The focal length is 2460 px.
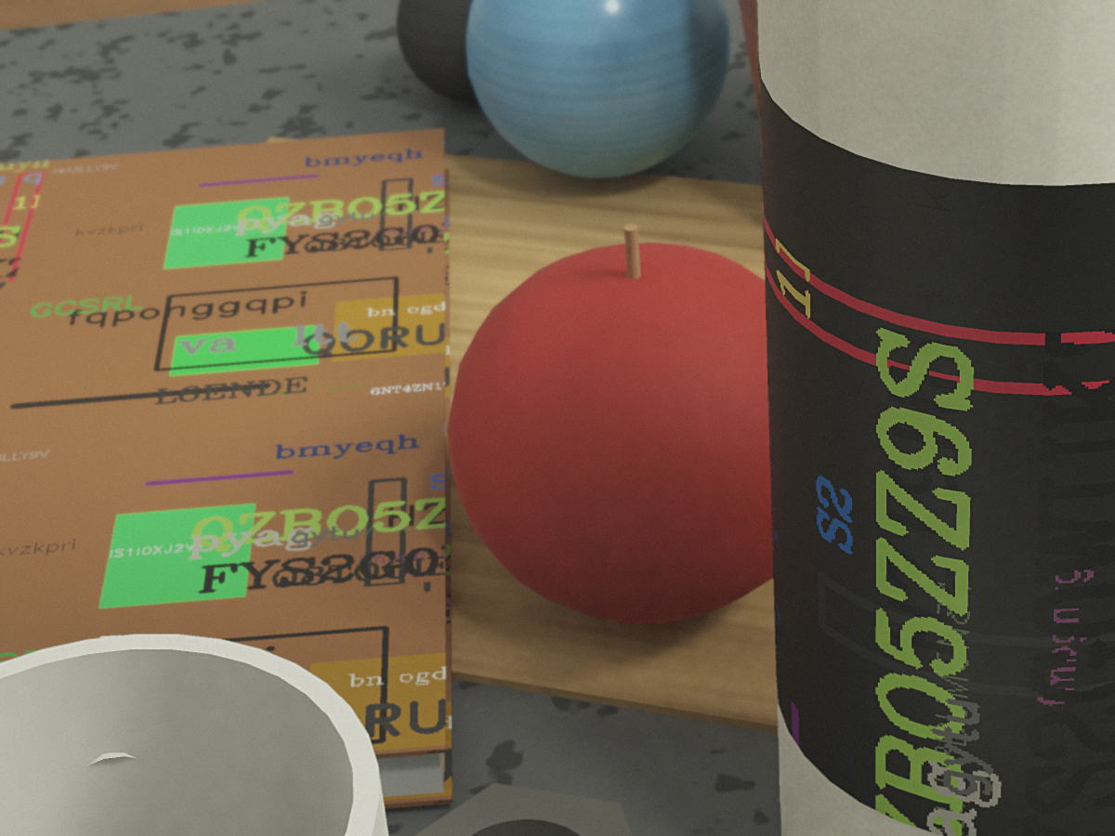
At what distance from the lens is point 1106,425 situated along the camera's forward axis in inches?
12.63

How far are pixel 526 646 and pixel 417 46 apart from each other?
235mm

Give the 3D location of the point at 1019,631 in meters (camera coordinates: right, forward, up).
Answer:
(0.064, 0.340, -0.030)

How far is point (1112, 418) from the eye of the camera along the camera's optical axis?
12.61 inches

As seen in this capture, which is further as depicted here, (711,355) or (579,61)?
(579,61)

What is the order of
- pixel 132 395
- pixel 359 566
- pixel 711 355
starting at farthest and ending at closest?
pixel 132 395
pixel 359 566
pixel 711 355

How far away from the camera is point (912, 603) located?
0.344 meters

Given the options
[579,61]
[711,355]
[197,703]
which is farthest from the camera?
[579,61]

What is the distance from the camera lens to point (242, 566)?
480mm

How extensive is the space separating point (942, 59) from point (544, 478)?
0.526 ft

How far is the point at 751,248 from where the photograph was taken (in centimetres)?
59.6

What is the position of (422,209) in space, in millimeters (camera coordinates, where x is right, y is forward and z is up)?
(-33, 597, 51)

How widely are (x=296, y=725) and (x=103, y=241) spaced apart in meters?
0.310

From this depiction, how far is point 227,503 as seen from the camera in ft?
1.635

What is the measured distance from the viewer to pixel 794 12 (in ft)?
1.024

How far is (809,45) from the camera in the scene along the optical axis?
31.1cm

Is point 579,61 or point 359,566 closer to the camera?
point 359,566

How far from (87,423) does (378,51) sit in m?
0.218

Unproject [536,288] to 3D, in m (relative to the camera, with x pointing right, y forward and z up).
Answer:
(-0.004, 0.458, 0.024)

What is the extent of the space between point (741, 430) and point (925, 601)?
0.325 feet

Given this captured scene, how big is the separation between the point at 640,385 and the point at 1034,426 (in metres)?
0.124

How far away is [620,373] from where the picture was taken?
0.436 metres
